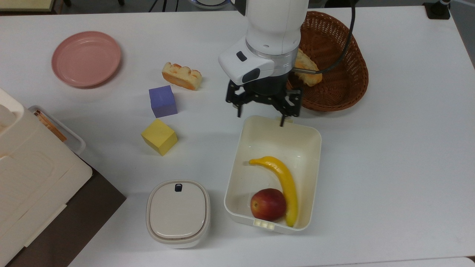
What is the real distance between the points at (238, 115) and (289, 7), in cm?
30.1
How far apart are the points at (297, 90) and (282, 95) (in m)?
0.029
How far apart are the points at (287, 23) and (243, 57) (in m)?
0.092
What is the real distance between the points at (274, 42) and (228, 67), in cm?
8.3
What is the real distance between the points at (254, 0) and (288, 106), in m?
0.262
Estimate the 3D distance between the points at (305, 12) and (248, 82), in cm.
16.8
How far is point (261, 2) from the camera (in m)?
0.442
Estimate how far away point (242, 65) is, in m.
0.516
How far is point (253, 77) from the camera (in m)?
0.528
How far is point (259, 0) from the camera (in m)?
0.443
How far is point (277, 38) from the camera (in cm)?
48.2
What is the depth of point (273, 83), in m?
0.569
